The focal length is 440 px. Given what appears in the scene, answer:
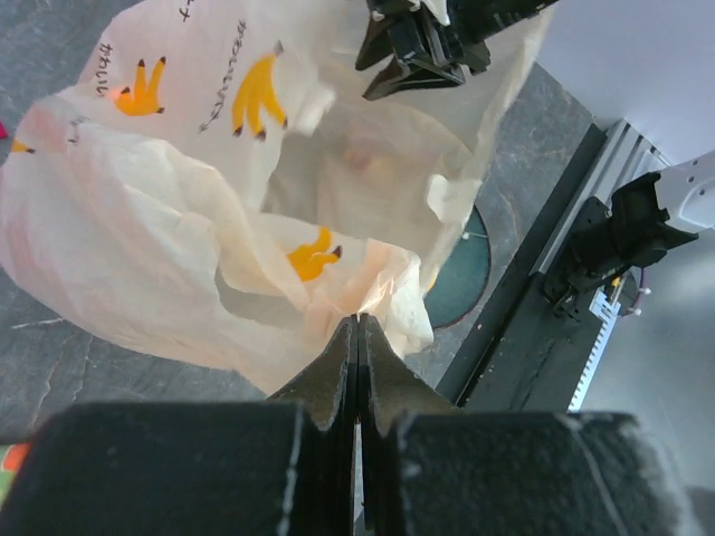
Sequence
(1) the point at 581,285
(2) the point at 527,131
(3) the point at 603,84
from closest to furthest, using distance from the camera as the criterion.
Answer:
1. (1) the point at 581,285
2. (2) the point at 527,131
3. (3) the point at 603,84

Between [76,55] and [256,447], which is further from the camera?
[76,55]

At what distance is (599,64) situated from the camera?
2.279 ft

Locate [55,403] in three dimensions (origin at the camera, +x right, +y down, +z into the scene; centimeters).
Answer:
(-24.6, 10.7, 34.6)

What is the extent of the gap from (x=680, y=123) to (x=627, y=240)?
349 millimetres

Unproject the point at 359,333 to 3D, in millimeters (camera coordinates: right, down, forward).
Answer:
(-1, 18, 127)

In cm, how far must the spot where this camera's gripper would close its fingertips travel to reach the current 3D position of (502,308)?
43.3

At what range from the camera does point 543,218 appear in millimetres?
609

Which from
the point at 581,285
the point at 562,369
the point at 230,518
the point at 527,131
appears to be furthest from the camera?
the point at 527,131

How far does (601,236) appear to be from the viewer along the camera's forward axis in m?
0.546

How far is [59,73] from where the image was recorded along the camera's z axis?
43.2cm

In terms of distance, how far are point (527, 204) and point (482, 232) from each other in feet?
0.403

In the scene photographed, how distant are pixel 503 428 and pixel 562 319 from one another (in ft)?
1.875

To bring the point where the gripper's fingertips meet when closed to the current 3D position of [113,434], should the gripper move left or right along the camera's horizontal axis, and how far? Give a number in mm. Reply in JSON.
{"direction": "left", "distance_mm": 17}

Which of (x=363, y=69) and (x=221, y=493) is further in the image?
(x=363, y=69)

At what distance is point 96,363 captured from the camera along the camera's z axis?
36.4 centimetres

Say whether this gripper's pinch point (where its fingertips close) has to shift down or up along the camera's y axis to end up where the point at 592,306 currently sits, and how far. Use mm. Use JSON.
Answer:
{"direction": "down", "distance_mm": 30}

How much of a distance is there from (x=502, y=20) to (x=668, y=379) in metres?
0.551

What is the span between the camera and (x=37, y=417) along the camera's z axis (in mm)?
339

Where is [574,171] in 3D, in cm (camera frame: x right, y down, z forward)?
(32.3, -15.0, 66.5)

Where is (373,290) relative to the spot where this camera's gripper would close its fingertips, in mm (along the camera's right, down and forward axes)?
(5, -11, 3)

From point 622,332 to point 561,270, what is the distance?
0.121 m

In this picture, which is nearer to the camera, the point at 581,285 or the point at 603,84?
the point at 581,285

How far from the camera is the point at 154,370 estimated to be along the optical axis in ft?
1.238

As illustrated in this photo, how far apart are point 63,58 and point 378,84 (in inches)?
13.50

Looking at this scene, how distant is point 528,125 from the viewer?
653mm

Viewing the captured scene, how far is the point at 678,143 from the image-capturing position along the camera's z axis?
723 mm
